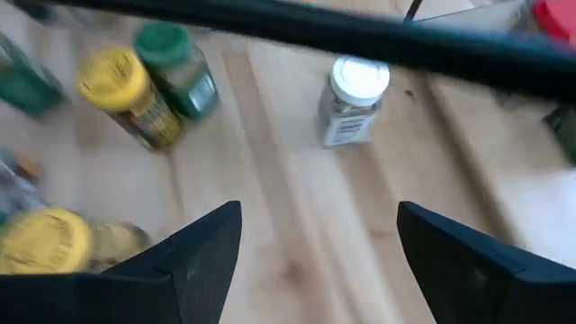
Measured along its longest side, the yellow-lidded jar at [117, 86] is about 10.5cm.
In camera coordinates, the green-lidded jar at [173, 58] has a depth of 22.6cm.
A gripper closing on the yellow-lidded jar at [117, 86] needs an opening of about 4.3cm.
